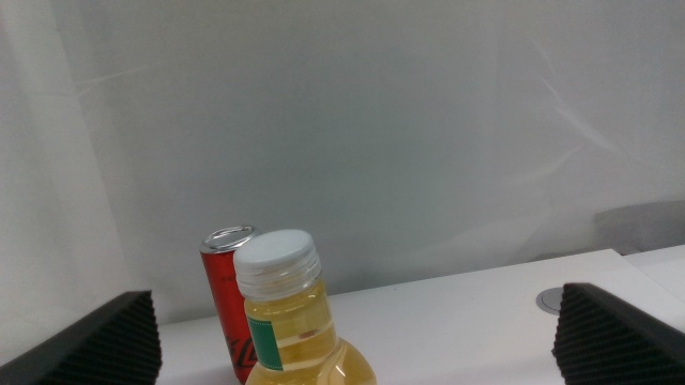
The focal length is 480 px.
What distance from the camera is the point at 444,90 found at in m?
0.573

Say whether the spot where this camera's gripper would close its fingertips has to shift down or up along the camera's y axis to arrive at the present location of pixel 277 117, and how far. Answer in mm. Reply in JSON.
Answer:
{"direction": "up", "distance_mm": 124}

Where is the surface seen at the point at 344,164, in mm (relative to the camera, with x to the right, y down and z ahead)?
(11, -38, 591)

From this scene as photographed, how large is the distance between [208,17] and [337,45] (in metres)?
0.145

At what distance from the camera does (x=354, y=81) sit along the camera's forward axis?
0.563 metres

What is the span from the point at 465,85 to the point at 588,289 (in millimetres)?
497

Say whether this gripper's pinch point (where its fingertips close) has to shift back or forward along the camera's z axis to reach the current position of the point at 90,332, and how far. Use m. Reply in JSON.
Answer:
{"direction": "back", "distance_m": 0.025}

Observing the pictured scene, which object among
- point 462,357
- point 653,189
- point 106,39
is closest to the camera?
point 462,357

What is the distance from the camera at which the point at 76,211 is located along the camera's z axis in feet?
1.933

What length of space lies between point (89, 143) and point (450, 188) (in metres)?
0.436

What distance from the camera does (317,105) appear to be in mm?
568

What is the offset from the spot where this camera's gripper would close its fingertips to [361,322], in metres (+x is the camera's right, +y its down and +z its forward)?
(0.021, 0.110, 0.419)

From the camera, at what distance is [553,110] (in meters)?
0.594

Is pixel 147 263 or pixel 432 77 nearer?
pixel 432 77

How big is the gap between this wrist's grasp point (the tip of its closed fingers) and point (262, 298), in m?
0.109

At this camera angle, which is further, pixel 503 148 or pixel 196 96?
pixel 503 148

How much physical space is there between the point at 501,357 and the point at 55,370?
42.6 cm

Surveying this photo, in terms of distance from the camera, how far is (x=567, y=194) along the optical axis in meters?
0.627

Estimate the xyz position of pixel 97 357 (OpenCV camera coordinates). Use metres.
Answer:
(-0.046, 0.031, 0.093)

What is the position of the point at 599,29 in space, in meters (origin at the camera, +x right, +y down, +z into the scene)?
(0.310, -0.194, 0.569)

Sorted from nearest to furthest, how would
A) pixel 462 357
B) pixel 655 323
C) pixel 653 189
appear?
1. pixel 655 323
2. pixel 462 357
3. pixel 653 189

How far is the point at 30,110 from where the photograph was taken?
552 millimetres

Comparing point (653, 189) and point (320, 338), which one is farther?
point (653, 189)

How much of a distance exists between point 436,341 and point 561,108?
32.7cm

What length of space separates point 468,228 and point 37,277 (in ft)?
1.804

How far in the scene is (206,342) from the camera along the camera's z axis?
22.17 inches

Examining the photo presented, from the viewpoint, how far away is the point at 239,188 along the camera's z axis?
0.593 m
